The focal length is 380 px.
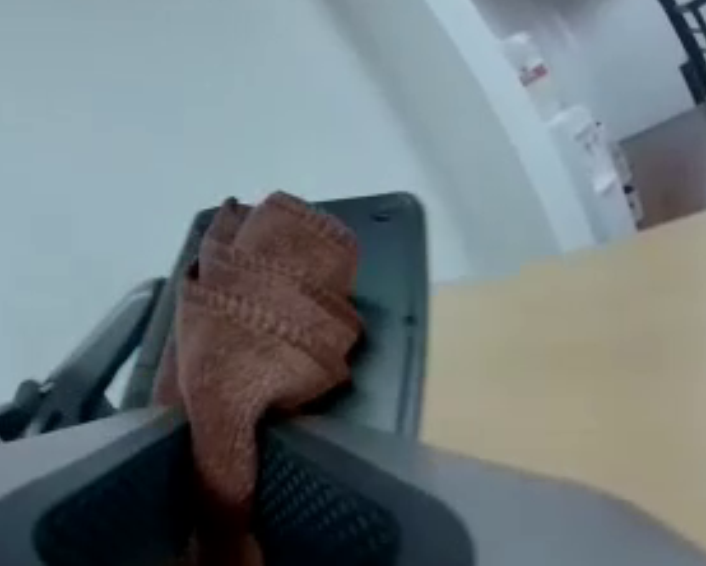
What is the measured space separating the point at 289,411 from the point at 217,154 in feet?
2.545

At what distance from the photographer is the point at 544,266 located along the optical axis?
80.4cm

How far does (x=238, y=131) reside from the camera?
80.8cm

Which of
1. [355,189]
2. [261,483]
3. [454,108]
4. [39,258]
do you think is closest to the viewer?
[261,483]

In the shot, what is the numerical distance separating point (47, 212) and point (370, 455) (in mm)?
677

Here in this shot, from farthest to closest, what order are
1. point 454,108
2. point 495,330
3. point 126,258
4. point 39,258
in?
1. point 454,108
2. point 495,330
3. point 126,258
4. point 39,258

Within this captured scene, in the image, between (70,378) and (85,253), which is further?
(85,253)

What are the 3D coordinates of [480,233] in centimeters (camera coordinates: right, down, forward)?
(47.1, -17.2, 144.5)

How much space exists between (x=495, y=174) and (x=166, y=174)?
3.556 feet

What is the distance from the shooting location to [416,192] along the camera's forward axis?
124.4cm

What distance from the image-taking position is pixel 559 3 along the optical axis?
456.4 cm

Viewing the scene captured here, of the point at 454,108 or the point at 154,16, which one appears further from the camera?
the point at 454,108

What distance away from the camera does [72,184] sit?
53.8 centimetres

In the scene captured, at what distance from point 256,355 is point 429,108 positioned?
4.563 feet

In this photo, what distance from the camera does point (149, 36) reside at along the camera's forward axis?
675mm

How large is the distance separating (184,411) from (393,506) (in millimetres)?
58

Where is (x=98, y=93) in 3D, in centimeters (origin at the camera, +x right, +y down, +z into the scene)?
(-49.3, -37.4, 58.4)

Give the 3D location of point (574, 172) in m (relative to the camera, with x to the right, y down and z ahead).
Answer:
(1.060, -0.472, 1.747)

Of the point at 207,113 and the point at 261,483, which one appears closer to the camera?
the point at 261,483

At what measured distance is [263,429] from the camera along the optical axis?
0.098m

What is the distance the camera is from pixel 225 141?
2.558 feet

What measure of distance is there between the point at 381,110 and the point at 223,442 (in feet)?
4.177

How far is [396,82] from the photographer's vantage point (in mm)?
1304
